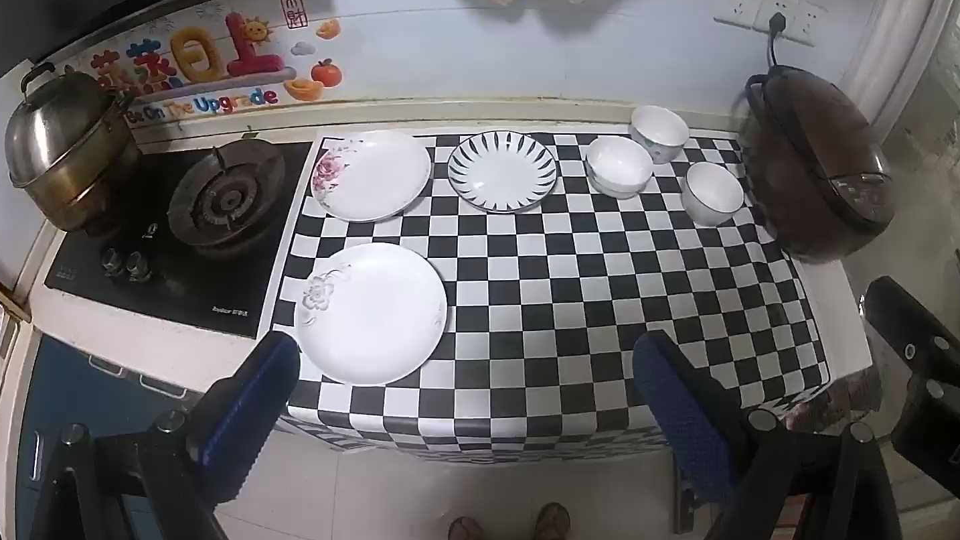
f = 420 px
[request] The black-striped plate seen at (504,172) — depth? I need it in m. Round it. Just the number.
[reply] 0.69
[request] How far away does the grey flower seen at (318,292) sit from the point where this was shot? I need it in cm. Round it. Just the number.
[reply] 54
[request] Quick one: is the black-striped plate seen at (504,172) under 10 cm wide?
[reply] No
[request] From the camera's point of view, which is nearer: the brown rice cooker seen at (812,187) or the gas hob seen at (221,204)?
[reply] brown rice cooker
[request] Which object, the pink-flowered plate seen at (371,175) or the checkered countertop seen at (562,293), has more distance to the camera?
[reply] pink-flowered plate
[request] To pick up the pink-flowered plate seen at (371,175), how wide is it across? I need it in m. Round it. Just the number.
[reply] 0.21
